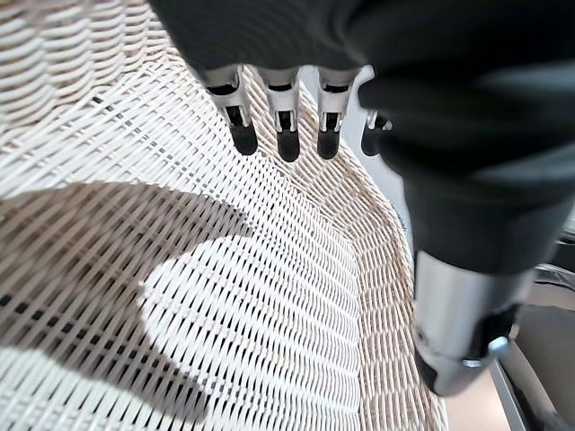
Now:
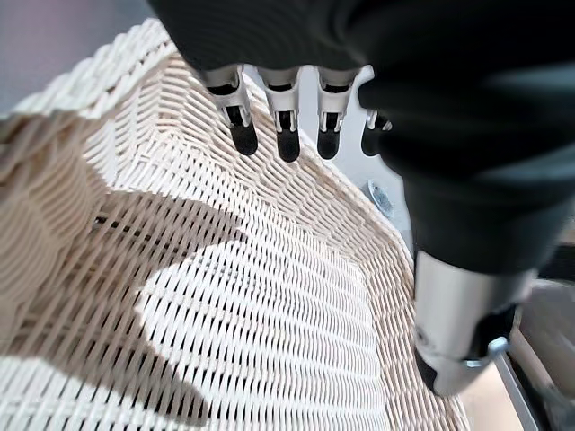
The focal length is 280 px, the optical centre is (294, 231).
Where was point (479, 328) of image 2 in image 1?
on the gripper
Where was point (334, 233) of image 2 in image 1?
[328, 200]
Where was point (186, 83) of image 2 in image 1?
hidden
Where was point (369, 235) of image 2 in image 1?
[363, 208]
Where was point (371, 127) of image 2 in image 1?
on the gripper
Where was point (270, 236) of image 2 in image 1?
[262, 183]
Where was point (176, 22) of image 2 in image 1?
on the gripper
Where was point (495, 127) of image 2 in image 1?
on the gripper
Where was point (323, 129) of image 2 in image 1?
on the gripper
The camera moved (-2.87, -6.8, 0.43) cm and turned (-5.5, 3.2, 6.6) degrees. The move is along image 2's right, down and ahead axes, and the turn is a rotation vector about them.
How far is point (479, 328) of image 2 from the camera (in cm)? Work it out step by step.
Same point in image 1: it moves with the camera, so can't triangulate
Depth by eye ≈ 6.7 cm
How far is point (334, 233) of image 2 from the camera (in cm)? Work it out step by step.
Same point in image 1: (328, 200)
Lens distortion: small
Without the rotation = (328, 200) rotated by (5.5, -3.2, -6.6) degrees = (307, 170)
Shift in y = 170 - 233 = -63 px
Pixels from centre = 170 - 231 = -61 px
Depth = (focal length · move down - pixels from centre · move ahead) / shift = (280 · (-6.8) - (-61) · 0.43) / (-63) = (-1904 - (-26.23)) / (-63) = -1877.77 / (-63) = 29.8 cm
